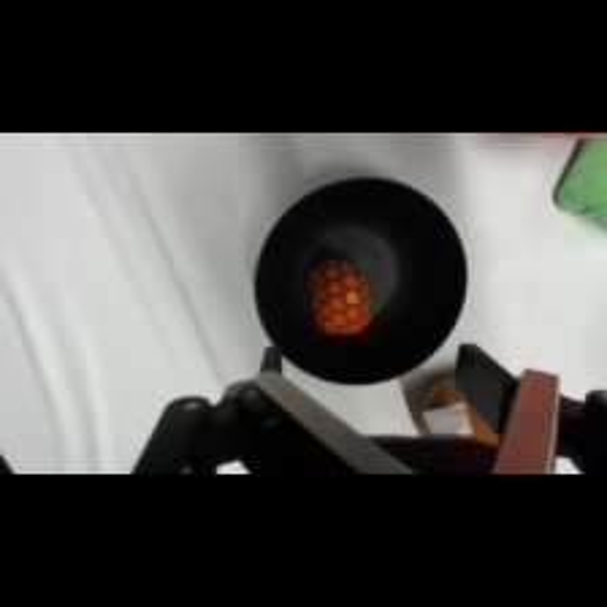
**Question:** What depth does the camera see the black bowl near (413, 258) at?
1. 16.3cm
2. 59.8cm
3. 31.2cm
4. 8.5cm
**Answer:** 3

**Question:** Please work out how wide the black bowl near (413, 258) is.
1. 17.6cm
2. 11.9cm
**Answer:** 1

